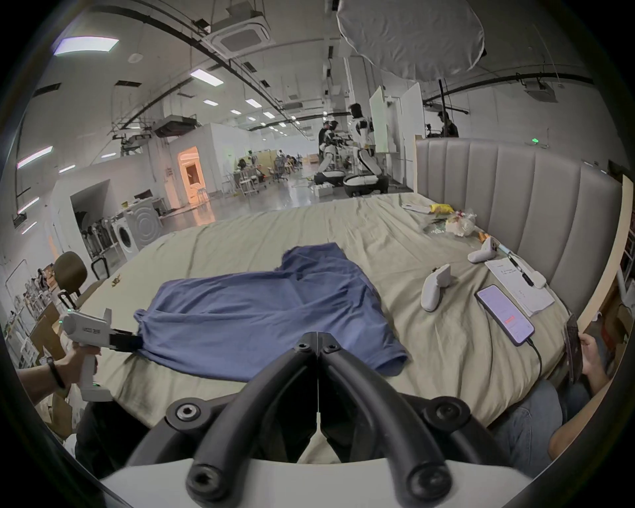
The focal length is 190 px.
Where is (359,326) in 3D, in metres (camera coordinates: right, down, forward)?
(0.073, 0.127, 0.309)

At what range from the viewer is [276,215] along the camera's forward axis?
1.03 meters

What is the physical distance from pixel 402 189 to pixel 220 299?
3.48 meters

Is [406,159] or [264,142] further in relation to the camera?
[264,142]

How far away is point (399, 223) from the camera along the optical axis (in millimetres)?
689

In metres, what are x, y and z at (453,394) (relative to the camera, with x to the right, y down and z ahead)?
(0.197, 0.203, 0.172)

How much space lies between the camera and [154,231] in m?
2.15

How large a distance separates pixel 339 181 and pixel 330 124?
1366mm

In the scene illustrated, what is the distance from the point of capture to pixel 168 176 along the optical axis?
225.44 inches

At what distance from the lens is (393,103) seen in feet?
9.04

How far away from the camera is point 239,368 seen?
0.881ft

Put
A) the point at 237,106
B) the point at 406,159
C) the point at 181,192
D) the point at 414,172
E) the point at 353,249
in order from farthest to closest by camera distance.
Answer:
the point at 181,192 → the point at 237,106 → the point at 406,159 → the point at 414,172 → the point at 353,249

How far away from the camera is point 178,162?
18.827ft

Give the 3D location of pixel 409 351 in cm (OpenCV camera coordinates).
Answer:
(15.1, 16.1, 26.0)

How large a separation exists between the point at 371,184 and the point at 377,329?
2781 millimetres

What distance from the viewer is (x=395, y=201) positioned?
0.94 metres

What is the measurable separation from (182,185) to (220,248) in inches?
316.35

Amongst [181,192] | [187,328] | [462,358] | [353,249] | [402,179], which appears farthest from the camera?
[181,192]

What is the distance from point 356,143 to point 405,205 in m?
2.18

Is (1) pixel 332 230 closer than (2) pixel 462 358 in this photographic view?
No

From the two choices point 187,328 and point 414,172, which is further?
point 414,172

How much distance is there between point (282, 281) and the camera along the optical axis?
1.564ft

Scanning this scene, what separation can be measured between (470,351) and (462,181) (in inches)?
27.72
